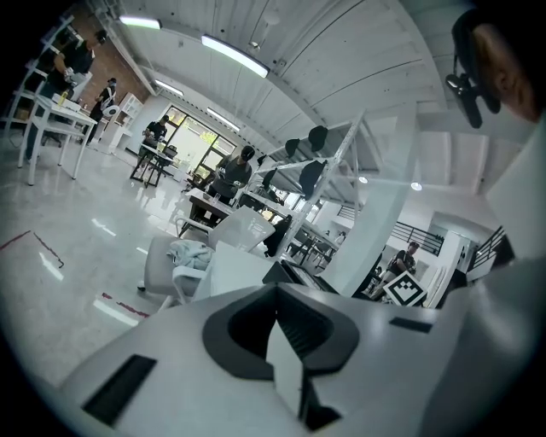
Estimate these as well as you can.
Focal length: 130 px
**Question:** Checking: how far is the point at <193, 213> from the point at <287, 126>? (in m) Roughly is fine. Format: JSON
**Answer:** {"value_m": 2.9}

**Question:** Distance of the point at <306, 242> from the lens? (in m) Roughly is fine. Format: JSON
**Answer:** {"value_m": 1.7}

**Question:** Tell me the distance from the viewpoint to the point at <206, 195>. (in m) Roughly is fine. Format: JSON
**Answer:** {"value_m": 1.6}

